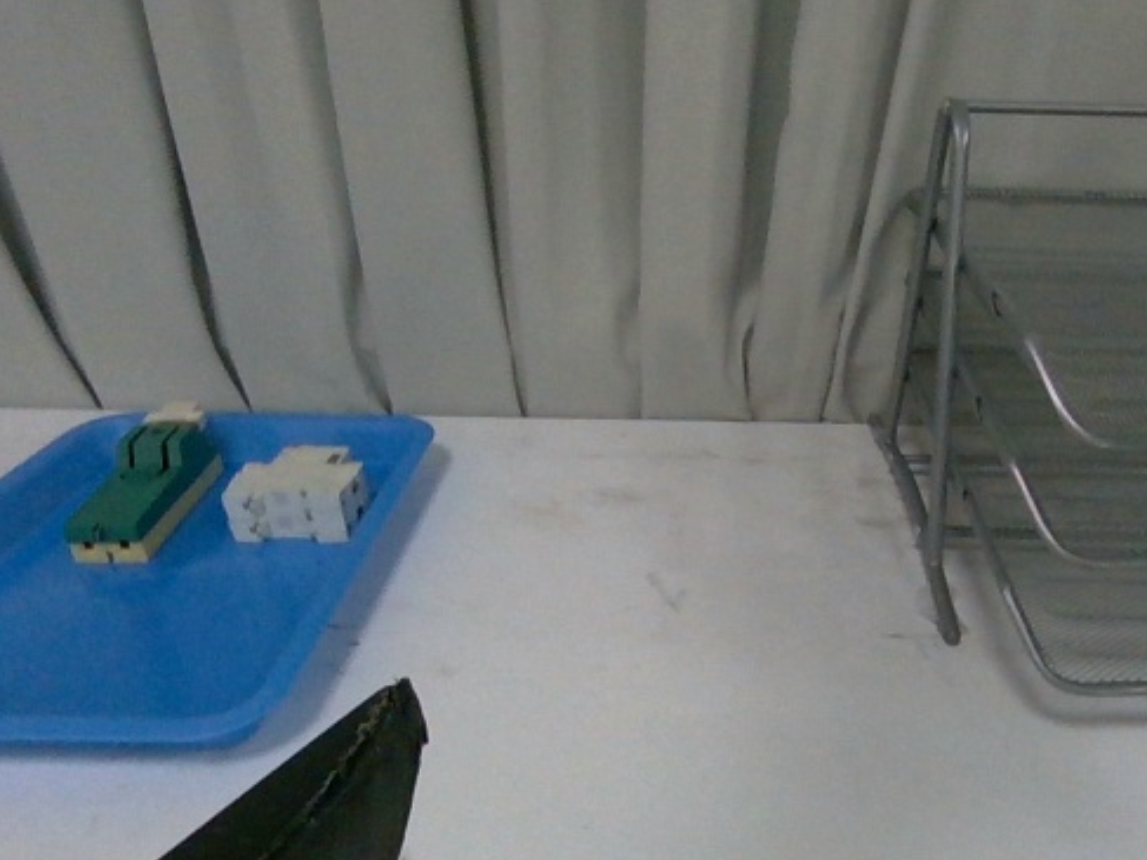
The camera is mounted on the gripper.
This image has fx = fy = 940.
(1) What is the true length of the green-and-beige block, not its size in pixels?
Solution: It comes to about 12.3 centimetres.
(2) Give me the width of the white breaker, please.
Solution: That'd be about 8.5 centimetres.
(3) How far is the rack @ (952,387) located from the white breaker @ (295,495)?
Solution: It's about 40.0 centimetres.
